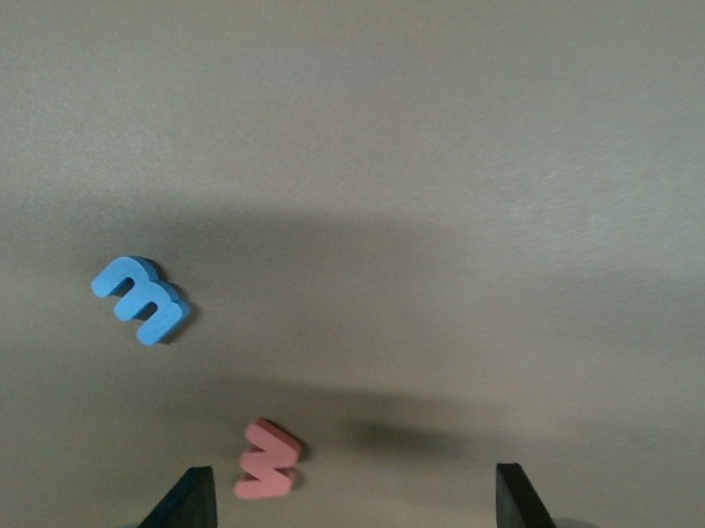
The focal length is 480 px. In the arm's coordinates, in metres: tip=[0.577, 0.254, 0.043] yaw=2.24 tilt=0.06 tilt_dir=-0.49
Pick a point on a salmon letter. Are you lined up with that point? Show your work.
Salmon letter: pixel (267, 460)
Spot straight below the gripper: (368, 417)
Error right in the picture ≈ -0.044 m
Error up in the picture ≈ -0.017 m
Picture right, in the arm's axes = (cos(yaw), sin(yaw)) = (cos(2.24), sin(2.24)) = (-0.620, 0.784)
Picture up, in the arm's axes = (-sin(yaw), cos(yaw)) = (-0.784, -0.620)
Move = error right * picture right + error up * picture up = -0.044 * (-0.620, 0.784) + (-0.017) * (-0.784, -0.620) = (0.041, -0.024) m
Goal = tip + move = (0.577, 0.254) + (0.041, -0.024) = (0.618, 0.230) m
Distance to move = sqrt(0.041^2 + (-0.024)^2) = 0.048 m
Lined up (within 0.02 m)? 0.048 >= 0.02, so no
